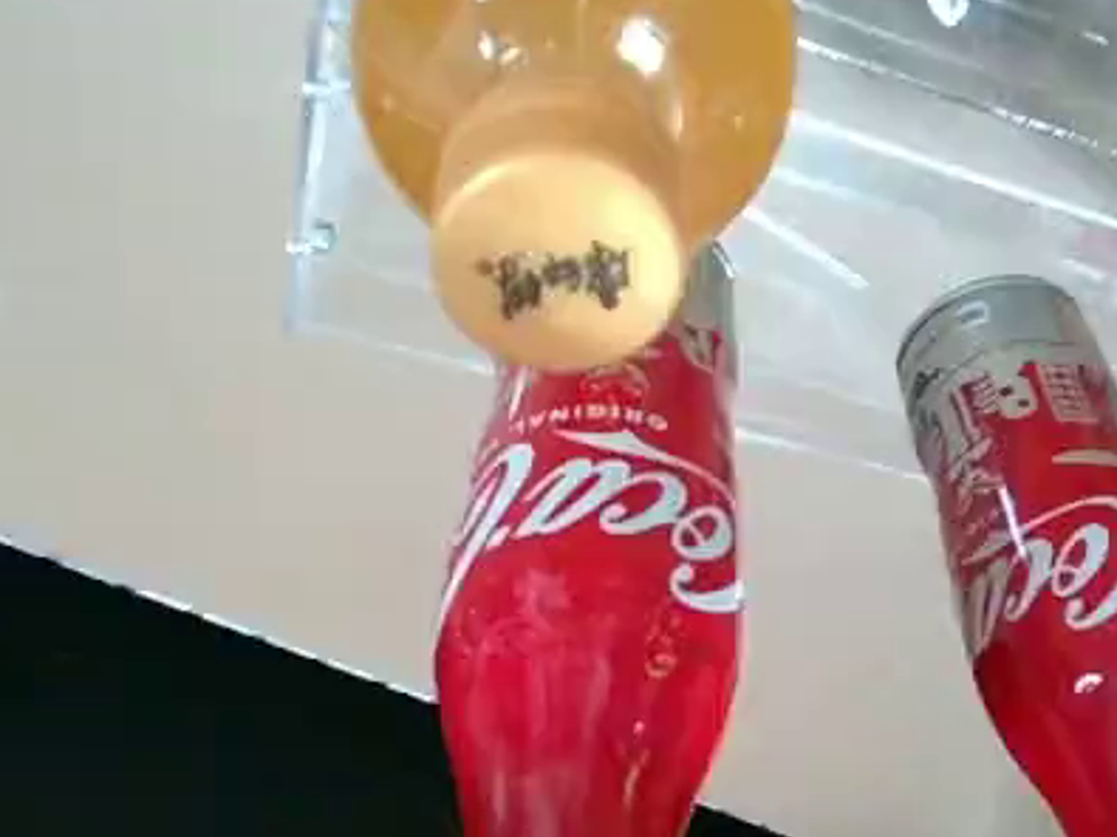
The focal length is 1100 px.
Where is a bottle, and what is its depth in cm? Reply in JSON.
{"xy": [575, 57], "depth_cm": 12.8}
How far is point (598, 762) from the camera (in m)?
0.143
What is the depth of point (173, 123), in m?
0.414
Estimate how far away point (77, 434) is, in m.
0.534
